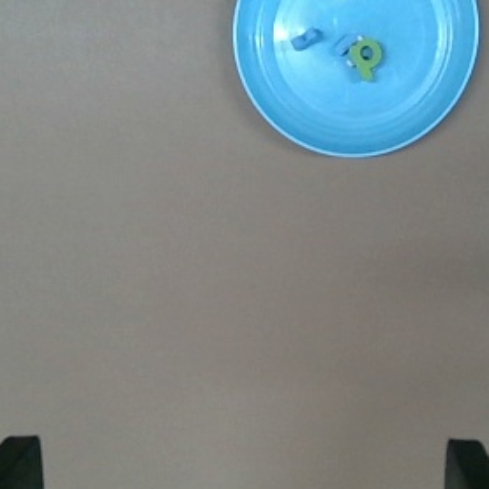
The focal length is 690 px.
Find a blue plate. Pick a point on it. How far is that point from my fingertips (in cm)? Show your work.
Where the fingertips would meet: at (243, 478), depth ≈ 16.4 cm
Blue plate: at (357, 25), depth ≈ 57.4 cm
Ahead = object depth - fingertip depth = 57.4 - 16.4 = 41.0 cm
Right of the fingertips ≈ 7.0 cm
Down from the fingertips ≈ -22.5 cm
Straight-line distance = √(ahead² + right² + down²) = √(41.0² + 7.0² + (-22.5)²) = 47.3 cm
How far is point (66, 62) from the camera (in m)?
0.60
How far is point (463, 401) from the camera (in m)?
0.64
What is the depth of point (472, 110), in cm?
58.7
